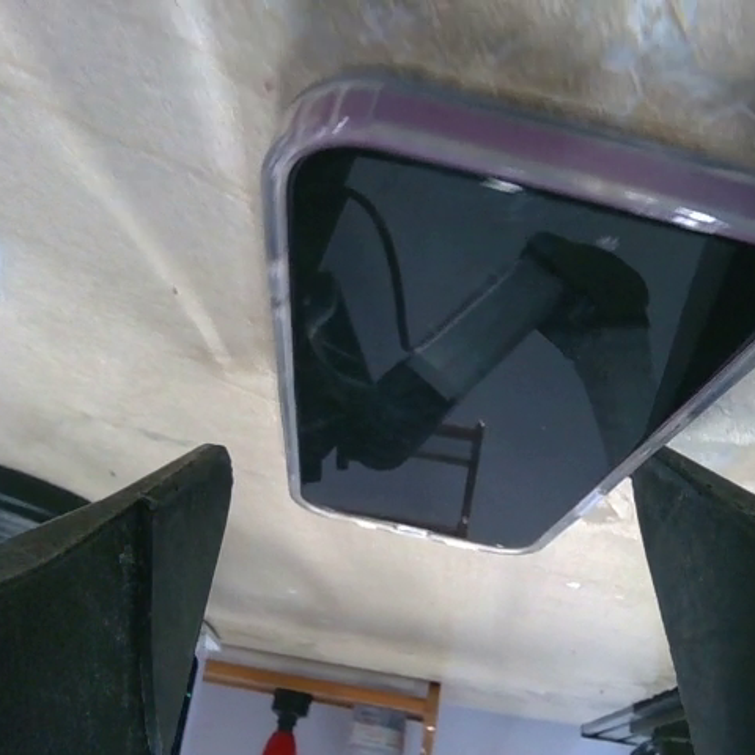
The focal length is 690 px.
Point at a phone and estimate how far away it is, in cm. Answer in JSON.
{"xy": [515, 354], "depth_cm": 12.0}
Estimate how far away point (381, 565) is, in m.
0.286
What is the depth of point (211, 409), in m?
0.179
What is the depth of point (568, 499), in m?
0.170
